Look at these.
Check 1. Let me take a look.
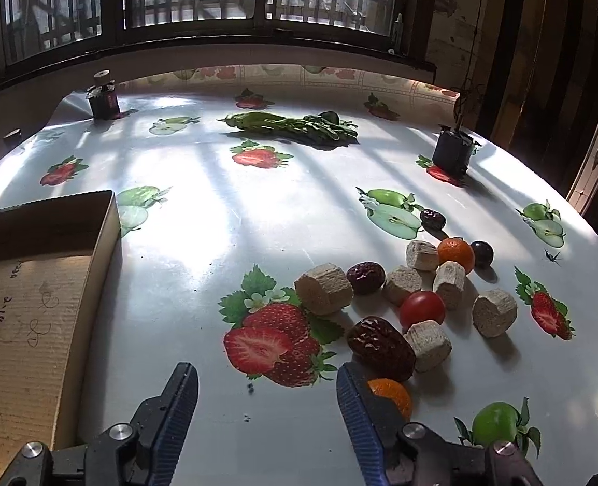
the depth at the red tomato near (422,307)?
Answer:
19.0 centimeters
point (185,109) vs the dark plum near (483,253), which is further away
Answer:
point (185,109)
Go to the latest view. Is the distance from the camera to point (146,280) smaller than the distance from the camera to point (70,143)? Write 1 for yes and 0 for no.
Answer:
1
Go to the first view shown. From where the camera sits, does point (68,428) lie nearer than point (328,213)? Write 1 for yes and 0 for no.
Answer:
1
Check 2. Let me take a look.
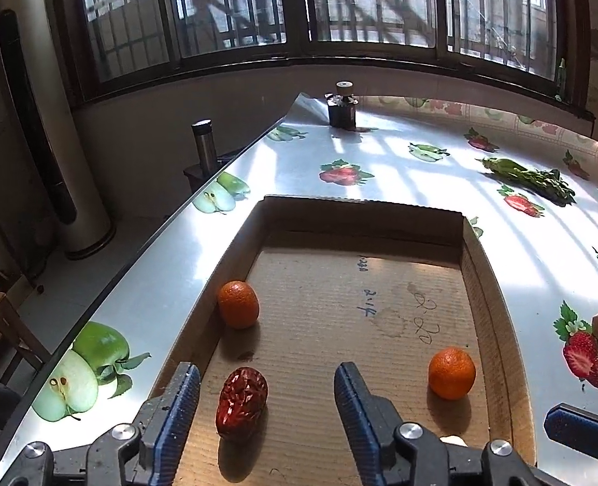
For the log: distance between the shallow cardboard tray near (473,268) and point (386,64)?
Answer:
115.3 centimeters
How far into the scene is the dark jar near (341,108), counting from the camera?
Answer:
60.3 centimeters
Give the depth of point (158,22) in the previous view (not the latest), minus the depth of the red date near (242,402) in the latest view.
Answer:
86.7 centimeters
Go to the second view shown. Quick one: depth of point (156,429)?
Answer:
6.9 centimeters
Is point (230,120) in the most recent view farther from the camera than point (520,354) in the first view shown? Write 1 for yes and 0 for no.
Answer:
1
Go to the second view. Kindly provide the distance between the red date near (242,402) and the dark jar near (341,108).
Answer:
58.9 centimeters
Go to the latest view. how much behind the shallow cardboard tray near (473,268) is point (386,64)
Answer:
86.0 centimeters
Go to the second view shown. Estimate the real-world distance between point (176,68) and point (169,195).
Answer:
72.1 centimeters
